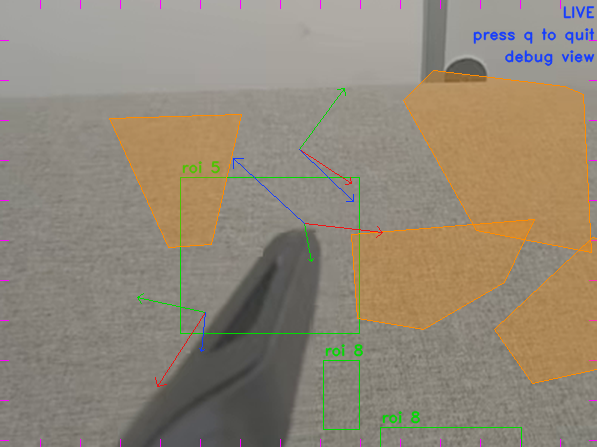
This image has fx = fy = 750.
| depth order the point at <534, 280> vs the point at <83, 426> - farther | point at <534, 280> |
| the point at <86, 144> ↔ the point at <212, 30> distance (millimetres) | 261 |
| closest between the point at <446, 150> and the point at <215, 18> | point at <446, 150> |
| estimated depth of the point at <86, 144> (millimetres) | 396 |
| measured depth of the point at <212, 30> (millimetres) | 627 |
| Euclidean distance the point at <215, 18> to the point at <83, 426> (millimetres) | 425 |
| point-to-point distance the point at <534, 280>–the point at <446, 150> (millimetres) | 103 |
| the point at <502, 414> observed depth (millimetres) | 255 |
